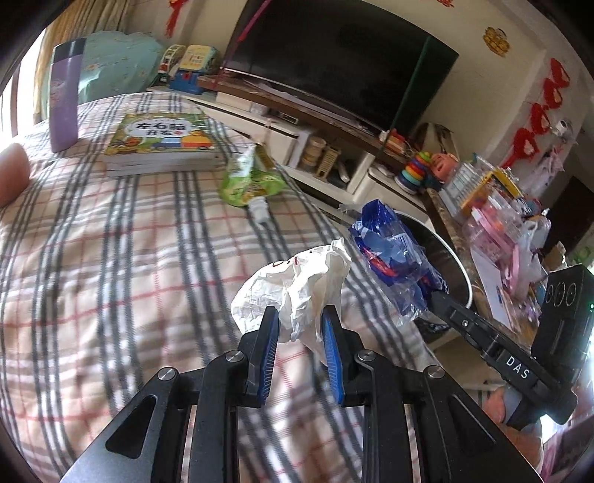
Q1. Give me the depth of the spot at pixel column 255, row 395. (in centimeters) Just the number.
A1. 6.4

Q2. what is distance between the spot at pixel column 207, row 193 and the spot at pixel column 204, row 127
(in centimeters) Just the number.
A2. 14.5

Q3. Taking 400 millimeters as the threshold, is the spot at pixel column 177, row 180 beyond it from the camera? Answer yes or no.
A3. No.

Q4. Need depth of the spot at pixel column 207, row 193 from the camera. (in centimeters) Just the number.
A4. 26.1

